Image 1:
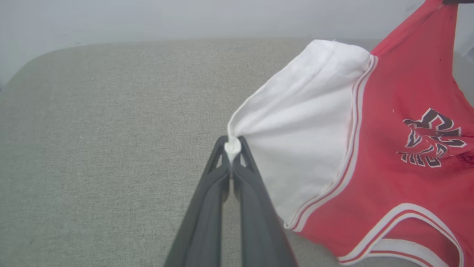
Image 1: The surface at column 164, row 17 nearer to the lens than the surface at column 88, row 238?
No.
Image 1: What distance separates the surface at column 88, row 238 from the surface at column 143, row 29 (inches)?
Approximately 22.5 inches.
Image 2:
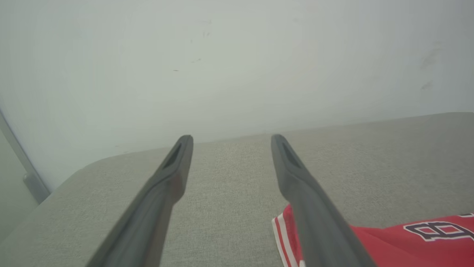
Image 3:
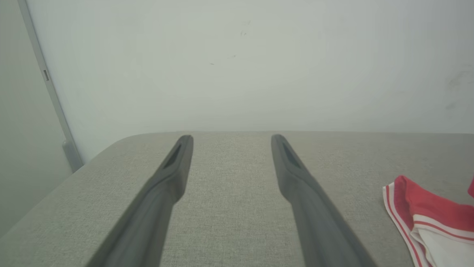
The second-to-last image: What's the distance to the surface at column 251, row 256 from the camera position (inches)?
Approximately 8.9 inches.
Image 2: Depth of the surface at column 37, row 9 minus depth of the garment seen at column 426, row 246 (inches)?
Approximately 11.9 inches.
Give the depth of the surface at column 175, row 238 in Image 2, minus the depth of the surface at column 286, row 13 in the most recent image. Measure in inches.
-12.6 inches.
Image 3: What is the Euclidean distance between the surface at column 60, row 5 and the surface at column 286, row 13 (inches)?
Approximately 28.0 inches.
